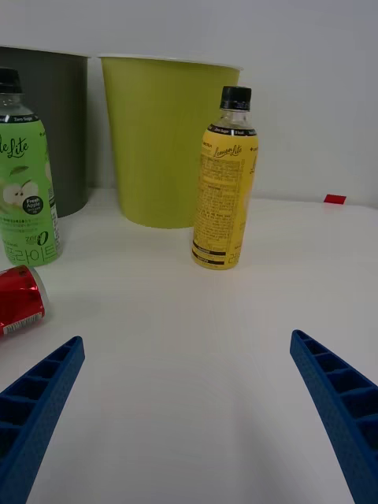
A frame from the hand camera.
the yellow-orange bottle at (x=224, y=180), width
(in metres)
About 0.061 m across.
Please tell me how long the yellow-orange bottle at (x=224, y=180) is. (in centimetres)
It's about 20.3 cm long.
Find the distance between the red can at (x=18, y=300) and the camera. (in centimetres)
I'd say 25.7 cm.
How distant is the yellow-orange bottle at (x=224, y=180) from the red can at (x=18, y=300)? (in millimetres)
228 mm or so.
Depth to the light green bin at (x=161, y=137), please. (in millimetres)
409 mm or so.
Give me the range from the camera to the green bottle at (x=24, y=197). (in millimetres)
About 325 mm from the camera.
